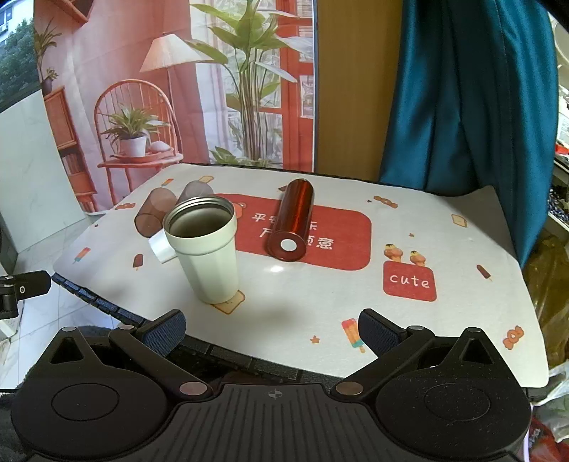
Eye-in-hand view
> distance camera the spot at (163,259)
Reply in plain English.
Close to 42.9 cm.
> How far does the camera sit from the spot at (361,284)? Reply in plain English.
Estimated at 39.3 cm.
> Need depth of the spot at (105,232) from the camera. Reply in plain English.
I'd say 52.1 cm.
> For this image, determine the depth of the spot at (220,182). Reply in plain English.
I'd estimate 65.8 cm.
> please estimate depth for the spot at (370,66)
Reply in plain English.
Its depth is about 51.0 cm.
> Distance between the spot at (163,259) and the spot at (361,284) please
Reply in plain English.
Around 32.8 cm.
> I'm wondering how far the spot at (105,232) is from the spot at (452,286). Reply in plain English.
approx 70.8 cm
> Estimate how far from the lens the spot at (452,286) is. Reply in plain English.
Estimated at 37.3 cm.
